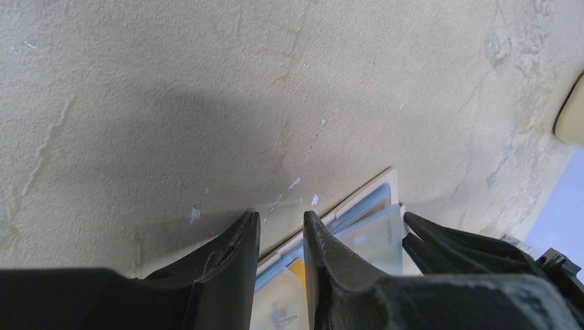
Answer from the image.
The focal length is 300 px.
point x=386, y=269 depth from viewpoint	23.6 centimeters
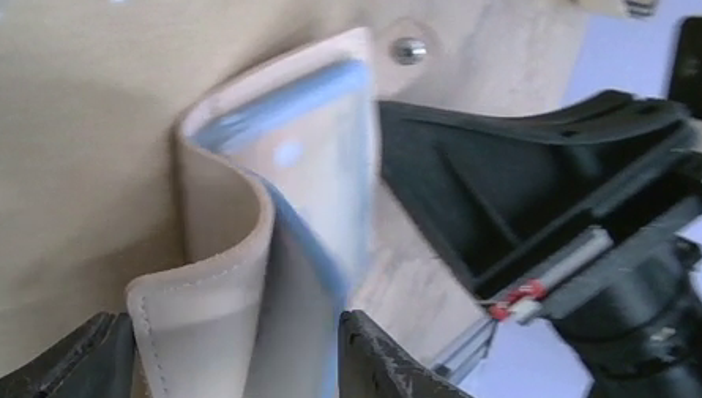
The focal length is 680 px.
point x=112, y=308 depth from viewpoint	18.4 centimeters
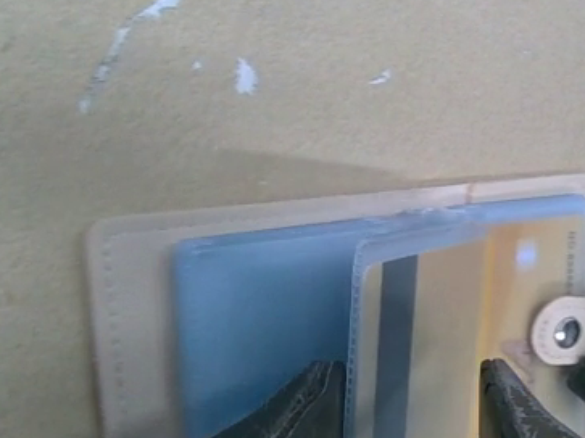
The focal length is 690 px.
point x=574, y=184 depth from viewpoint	21.7 centimeters
